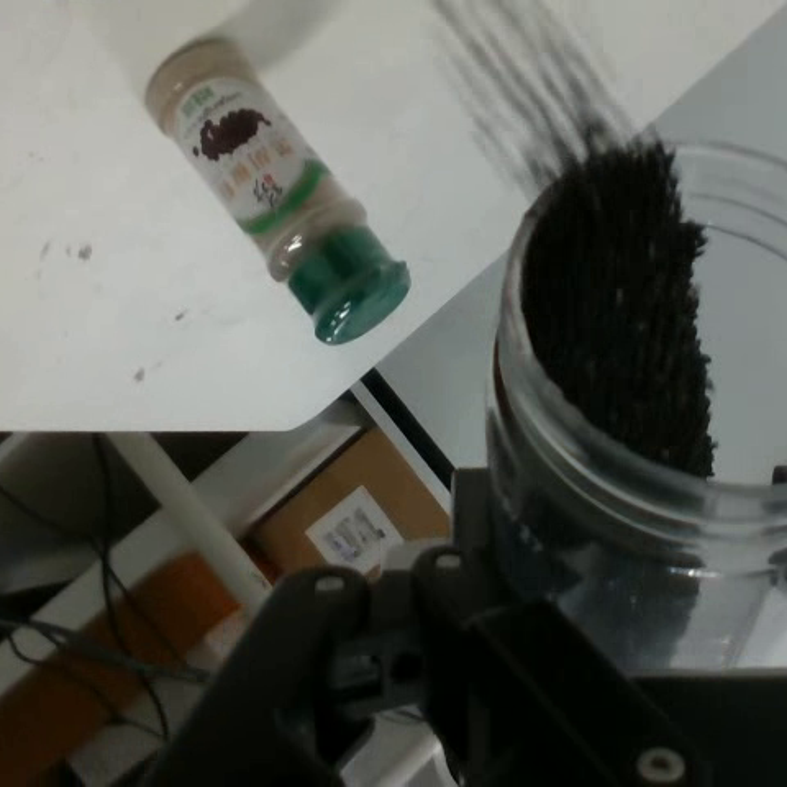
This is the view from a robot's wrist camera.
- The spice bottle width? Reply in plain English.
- 3.4 centimetres, roughly.
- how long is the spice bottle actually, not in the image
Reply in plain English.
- It comes to about 10.8 centimetres.
